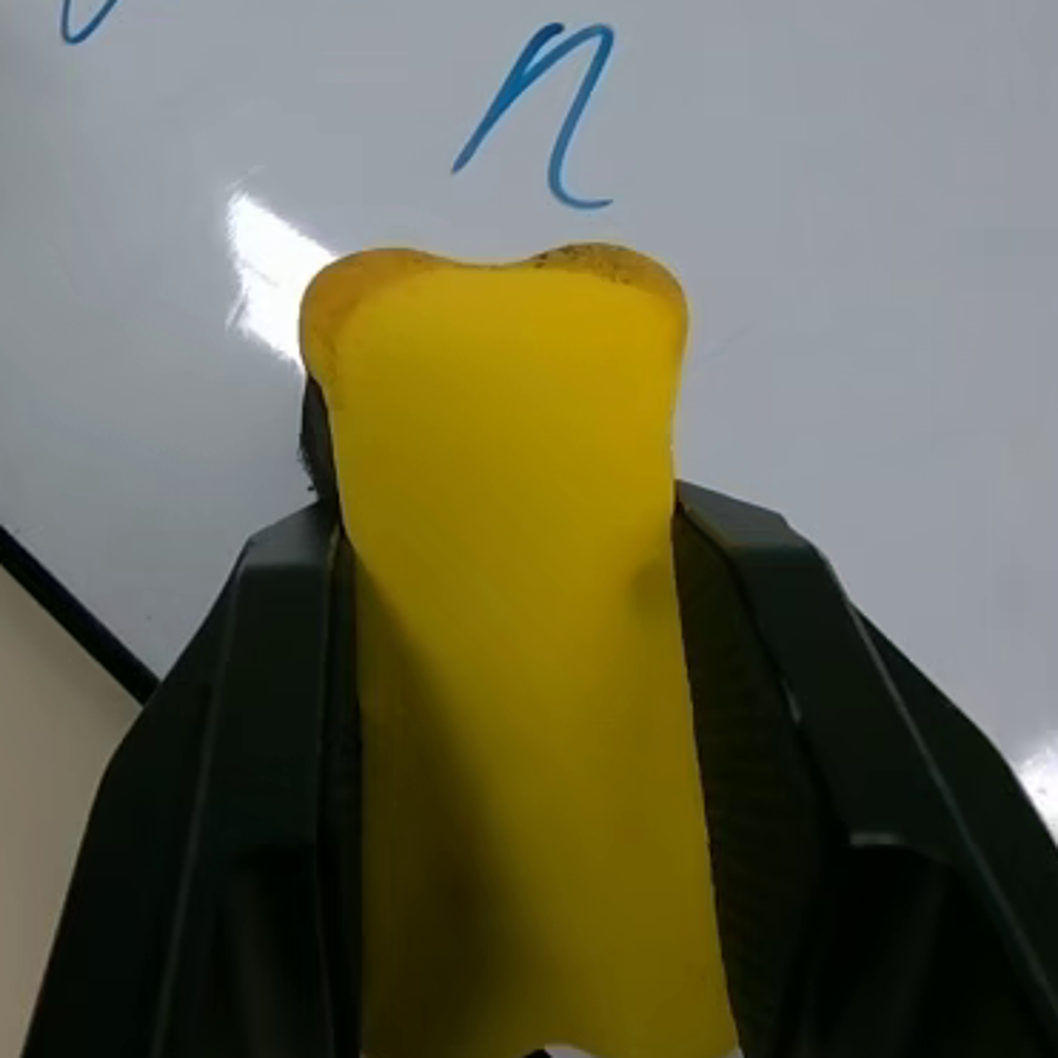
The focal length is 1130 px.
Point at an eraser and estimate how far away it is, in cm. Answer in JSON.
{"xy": [511, 603], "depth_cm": 9.0}
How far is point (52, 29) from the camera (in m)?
0.21
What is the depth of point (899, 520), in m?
0.16
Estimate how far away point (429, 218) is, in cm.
18.5
